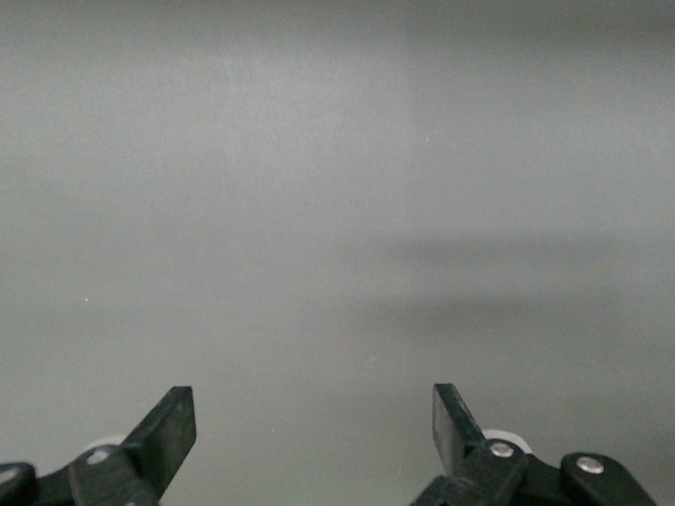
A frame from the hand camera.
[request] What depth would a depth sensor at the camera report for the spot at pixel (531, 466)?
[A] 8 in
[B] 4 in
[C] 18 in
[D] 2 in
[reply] [B]
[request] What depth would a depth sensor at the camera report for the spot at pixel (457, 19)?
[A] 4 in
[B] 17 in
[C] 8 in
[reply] [B]
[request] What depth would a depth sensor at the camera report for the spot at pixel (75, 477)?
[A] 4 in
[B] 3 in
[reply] [A]
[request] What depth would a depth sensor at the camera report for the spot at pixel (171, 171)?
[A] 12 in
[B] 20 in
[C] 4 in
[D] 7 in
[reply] [B]
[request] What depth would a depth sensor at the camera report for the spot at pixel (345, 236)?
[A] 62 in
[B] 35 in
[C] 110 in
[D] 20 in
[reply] [D]
